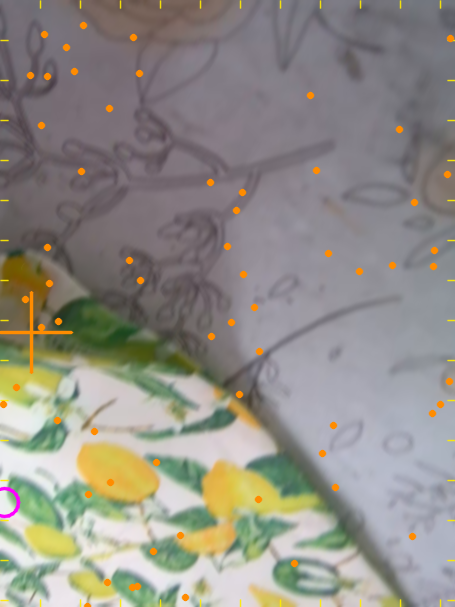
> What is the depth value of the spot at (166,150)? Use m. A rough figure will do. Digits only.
0.08
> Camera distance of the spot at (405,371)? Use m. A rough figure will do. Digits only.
0.09
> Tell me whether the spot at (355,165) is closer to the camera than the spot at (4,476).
yes
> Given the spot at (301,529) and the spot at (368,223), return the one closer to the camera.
spot at (368,223)
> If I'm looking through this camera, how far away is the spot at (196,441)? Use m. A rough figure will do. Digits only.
0.11
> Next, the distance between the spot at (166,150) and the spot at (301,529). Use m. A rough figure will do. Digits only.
0.10
